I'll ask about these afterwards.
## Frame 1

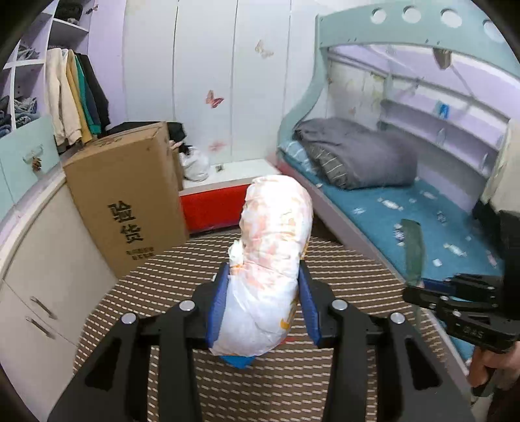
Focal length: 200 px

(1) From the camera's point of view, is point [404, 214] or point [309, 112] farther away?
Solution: point [309, 112]
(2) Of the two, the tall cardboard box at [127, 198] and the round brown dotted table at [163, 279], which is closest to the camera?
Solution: round brown dotted table
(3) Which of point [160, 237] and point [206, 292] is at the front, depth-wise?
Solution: point [206, 292]
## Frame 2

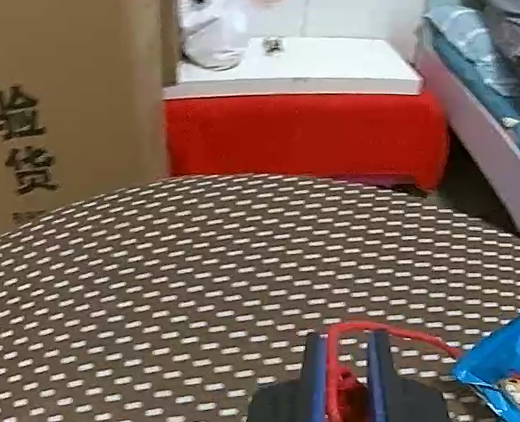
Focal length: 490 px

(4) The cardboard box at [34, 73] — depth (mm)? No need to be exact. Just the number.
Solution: 733
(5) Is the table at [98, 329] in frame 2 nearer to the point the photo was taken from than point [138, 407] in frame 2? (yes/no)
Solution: No
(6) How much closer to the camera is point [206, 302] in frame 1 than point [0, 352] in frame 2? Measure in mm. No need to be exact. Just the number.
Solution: 173
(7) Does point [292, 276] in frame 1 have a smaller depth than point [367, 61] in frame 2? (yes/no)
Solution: Yes
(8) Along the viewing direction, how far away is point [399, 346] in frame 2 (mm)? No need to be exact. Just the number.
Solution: 261
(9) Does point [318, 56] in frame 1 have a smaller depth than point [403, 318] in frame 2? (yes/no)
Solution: No
